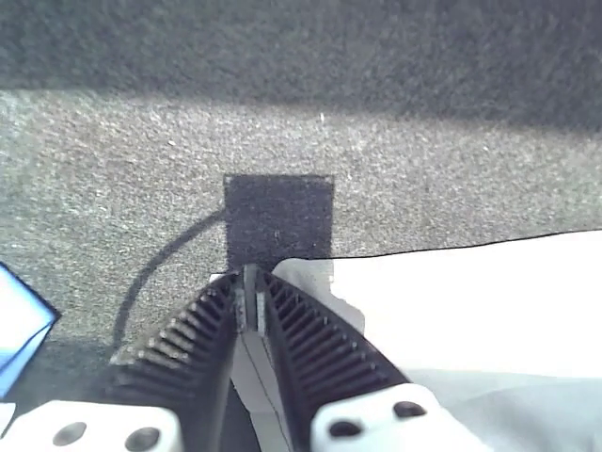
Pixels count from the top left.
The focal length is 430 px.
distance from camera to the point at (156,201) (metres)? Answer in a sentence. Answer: The camera is 0.143 m from the point at (156,201).
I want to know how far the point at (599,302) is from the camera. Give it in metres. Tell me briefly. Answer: Maybe 0.160 m.
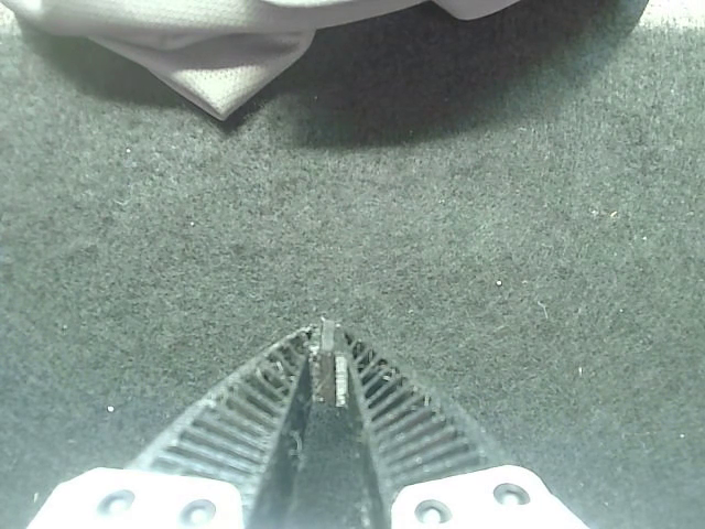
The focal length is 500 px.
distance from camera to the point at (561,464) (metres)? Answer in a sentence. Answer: The camera is 0.143 m from the point at (561,464).
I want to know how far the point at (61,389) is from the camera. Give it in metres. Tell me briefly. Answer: Maybe 0.141 m.
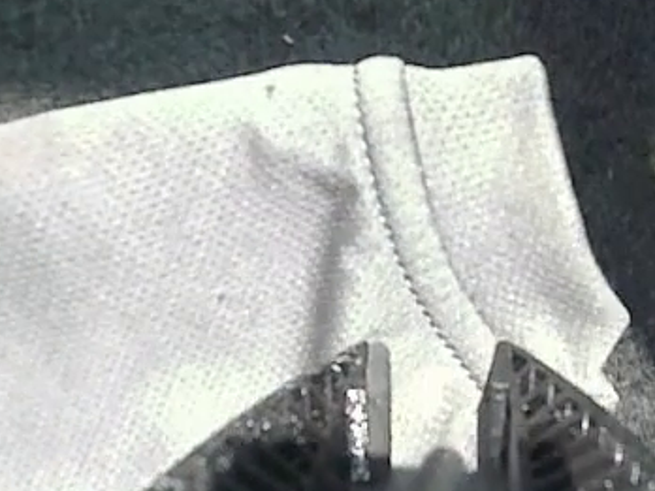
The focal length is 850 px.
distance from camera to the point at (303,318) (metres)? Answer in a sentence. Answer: The camera is 0.134 m from the point at (303,318).
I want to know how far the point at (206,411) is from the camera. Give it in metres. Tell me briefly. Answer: Maybe 0.136 m.
